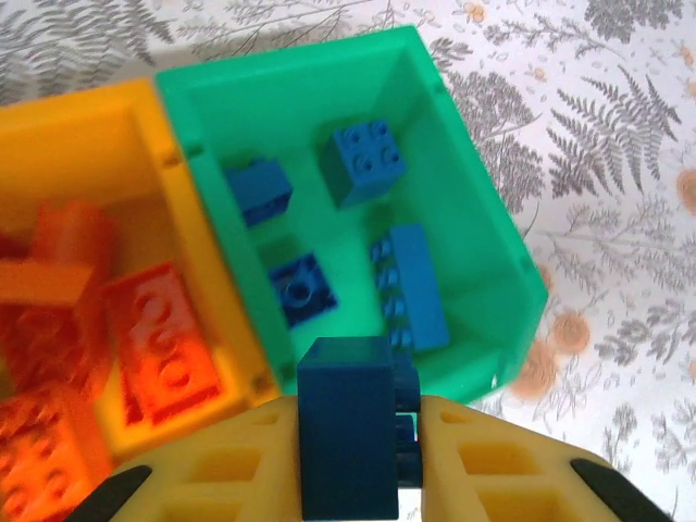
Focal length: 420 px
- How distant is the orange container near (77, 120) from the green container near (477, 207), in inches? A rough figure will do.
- 6 inches
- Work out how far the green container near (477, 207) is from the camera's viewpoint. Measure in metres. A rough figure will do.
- 0.19 metres
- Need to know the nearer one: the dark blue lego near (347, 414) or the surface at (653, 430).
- The dark blue lego near (347, 414)
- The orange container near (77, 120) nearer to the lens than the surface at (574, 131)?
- Yes
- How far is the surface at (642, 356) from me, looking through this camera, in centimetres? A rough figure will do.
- 28 centimetres
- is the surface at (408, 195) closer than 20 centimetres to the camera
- No
